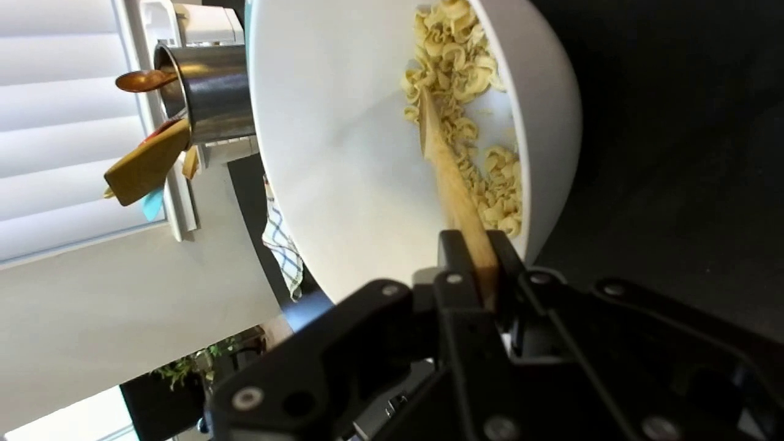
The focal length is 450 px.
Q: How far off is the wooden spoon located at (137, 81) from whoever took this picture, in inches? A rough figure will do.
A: 24
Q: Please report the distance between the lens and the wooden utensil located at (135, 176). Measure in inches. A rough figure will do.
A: 21
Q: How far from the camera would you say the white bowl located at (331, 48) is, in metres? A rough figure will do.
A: 0.39
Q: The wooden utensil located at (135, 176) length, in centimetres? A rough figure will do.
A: 12
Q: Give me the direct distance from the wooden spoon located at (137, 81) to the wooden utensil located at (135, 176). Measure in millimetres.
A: 163
